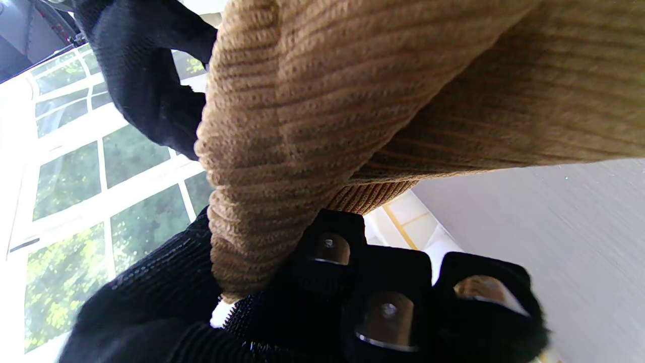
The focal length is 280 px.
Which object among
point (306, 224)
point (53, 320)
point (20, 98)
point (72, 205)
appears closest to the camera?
point (306, 224)

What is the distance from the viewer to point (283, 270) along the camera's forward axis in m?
0.10

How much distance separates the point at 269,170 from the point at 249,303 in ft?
0.16

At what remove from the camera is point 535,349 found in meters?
0.07

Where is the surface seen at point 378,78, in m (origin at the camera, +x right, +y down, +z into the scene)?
(0.017, -0.031, 0.075)

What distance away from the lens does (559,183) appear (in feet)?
0.85

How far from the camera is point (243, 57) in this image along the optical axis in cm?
8.1

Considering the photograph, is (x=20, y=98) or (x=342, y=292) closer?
(x=342, y=292)

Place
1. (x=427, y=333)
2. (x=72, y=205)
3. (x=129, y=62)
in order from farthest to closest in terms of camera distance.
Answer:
(x=72, y=205)
(x=129, y=62)
(x=427, y=333)

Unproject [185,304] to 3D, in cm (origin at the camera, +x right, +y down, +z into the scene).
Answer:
(-4.1, 3.5, 8.6)

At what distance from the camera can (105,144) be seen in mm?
688

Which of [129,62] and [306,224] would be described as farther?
[129,62]

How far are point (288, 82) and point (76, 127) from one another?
91.4 centimetres

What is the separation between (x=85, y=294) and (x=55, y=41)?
4094 mm

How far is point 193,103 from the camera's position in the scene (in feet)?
0.62

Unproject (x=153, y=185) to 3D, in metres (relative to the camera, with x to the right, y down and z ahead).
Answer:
(-0.362, -0.016, 0.616)

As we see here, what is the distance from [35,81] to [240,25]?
1.19m

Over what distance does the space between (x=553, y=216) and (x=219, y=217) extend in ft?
1.10

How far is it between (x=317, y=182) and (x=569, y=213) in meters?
0.30

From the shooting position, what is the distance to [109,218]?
586mm

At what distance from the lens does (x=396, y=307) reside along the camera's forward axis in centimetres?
8.0

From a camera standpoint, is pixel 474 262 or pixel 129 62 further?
pixel 129 62

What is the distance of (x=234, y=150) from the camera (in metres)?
0.09
